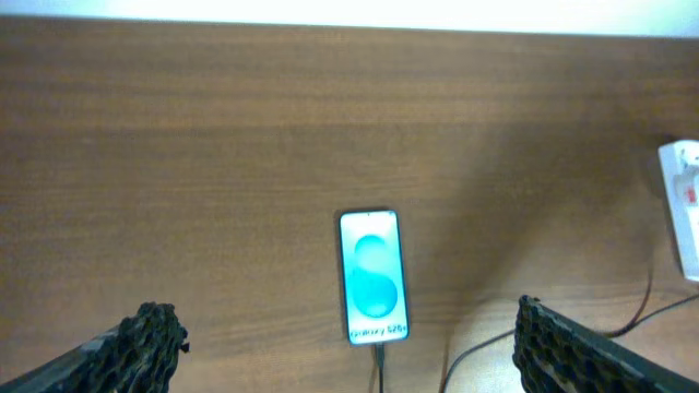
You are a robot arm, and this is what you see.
Question: Find: distance between gripper tips and the phone near (369,235).
Answer: Around 13.9 inches, I'd say.

